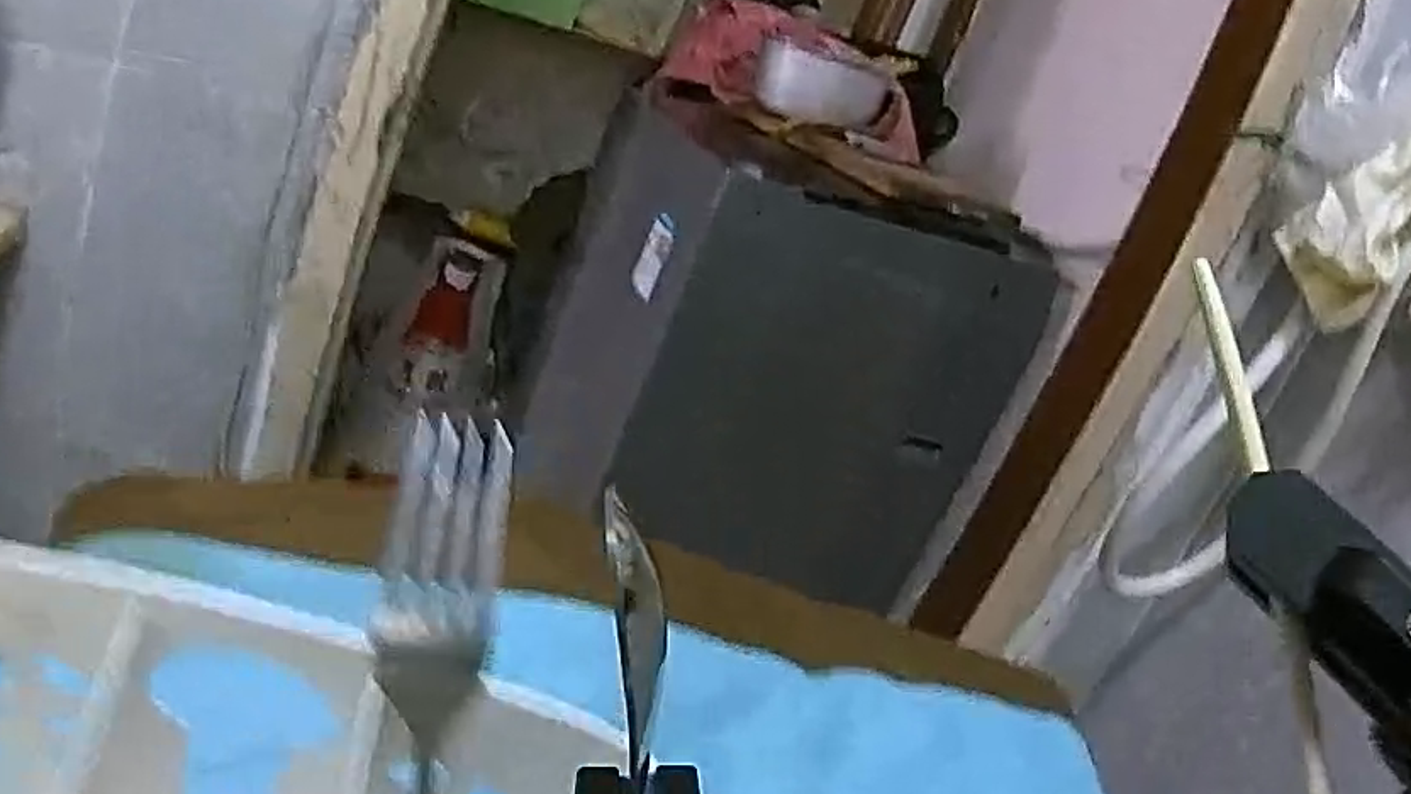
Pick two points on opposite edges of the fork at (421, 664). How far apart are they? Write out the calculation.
Actual span ≈ 2.4 cm
Opposite edges: (373, 656), (480, 675)
Span in the image = √((480 − 373)² + (675 − 656)²) = 109 px
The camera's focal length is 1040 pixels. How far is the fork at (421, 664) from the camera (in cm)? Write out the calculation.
Distance from the camera = focal length × actual span ÷ span in the image = 1040 × 2.4 ÷ 109 = 22.9 cm
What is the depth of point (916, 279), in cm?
116.6
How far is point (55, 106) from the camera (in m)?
0.600
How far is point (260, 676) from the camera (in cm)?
22.6
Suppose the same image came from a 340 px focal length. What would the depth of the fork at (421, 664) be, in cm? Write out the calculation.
Distance from the camera = focal length × actual span ÷ span in the image = 340 × 2.4 ÷ 109 = 7.5 cm
